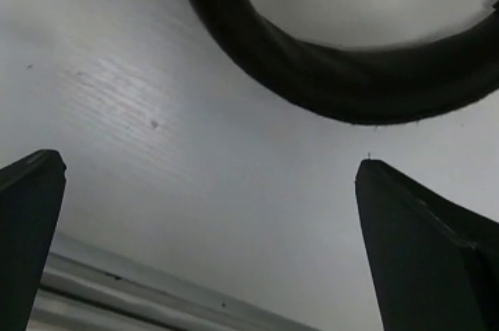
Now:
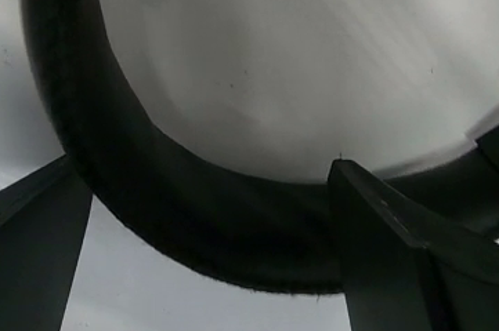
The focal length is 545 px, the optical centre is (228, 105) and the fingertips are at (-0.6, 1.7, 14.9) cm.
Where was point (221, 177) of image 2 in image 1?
[306, 48]
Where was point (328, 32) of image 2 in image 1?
out of view
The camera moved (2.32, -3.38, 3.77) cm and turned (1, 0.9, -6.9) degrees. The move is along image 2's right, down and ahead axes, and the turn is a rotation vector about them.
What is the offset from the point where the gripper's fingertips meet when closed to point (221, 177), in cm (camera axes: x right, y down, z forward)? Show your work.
Same point in image 1: (306, 48)
Lens distortion: small
Corrected for the turn = (306, 48) rotated by (-1, -0.9, 6.9) degrees = (303, 67)
Shift in y = 67 - 177 = -110 px
Pixels from centre = 67 - 105 = -38 px
Depth = (focal length * move down - pixels from centre * move ahead) / shift = (545 * (-3.38) - (-38) * 3.77) / (-110) = (-1842.1 - (-143.26)) / (-110) = -1698.84 / (-110) = 15.4 cm
Right of the camera = (x - centre x) * depth / focal length = (221 - 228) * 15.4 / 545 = -0.2 cm
Down from the camera = (y - centre y) * depth / focal length = (177 - 105) * 15.4 / 545 = 2.0 cm
From the fingertips = (right, down, depth) - fingertips = (-0.2, 2.0, 15.4) - (-0.6, 1.7, 14.9) = (0.4, 0.3, 0.5) cm
If I closed now, would that point be between the fingertips? yes
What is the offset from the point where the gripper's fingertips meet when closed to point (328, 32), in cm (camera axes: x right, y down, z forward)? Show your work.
Same point in image 1: out of view, so can't triangulate
Estimated depth ≈ 14.7 cm
Right of the camera = (x - centre x) * depth / focal length = (328 - 228) * 14.7 / 545 = 2.7 cm
Down from the camera = (y - centre y) * depth / focal length = (32 - 105) * 14.7 / 545 = -2.0 cm
From the fingertips = (right, down, depth) - fingertips = (2.7, -2.0, 14.7) - (-0.6, 1.7, 14.9) = (3.3, -3.7, -0.2) cm
If I closed now, would that point be between the fingertips? no
